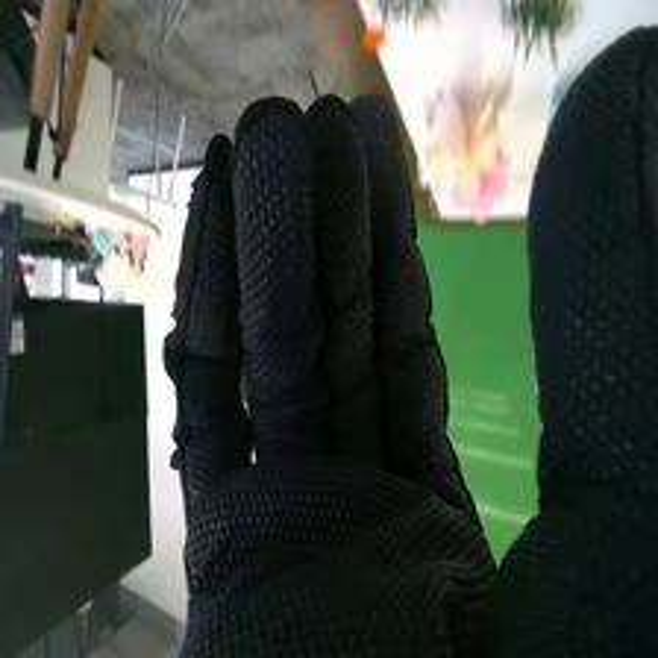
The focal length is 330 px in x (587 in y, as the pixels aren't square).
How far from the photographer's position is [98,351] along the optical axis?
67.8 centimetres

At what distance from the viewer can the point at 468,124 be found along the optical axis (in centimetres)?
22.9

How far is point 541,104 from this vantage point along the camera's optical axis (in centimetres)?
21.9

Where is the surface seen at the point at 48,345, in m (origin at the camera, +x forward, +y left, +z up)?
(0.589, 0.509, -0.019)

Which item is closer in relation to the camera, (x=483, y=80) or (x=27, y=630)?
(x=483, y=80)

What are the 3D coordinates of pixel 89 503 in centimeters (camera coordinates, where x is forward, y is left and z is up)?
(64.9, 47.9, -19.7)

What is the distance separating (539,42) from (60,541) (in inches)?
31.53

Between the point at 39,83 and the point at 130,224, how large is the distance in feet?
0.668

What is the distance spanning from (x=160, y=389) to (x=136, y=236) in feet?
9.959

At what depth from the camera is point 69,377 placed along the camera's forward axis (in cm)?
62.2

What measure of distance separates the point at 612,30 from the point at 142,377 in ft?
2.806

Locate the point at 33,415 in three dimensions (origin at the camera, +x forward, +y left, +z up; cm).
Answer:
(56.4, 51.2, -8.6)

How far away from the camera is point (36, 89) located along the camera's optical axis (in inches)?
21.92

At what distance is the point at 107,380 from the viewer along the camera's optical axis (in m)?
0.695

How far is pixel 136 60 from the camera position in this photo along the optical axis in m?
1.575

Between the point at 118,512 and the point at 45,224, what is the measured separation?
0.358 meters

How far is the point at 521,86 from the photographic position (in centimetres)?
20.8

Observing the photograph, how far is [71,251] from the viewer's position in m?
0.604

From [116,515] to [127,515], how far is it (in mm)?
28

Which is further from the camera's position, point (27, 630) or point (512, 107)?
point (27, 630)
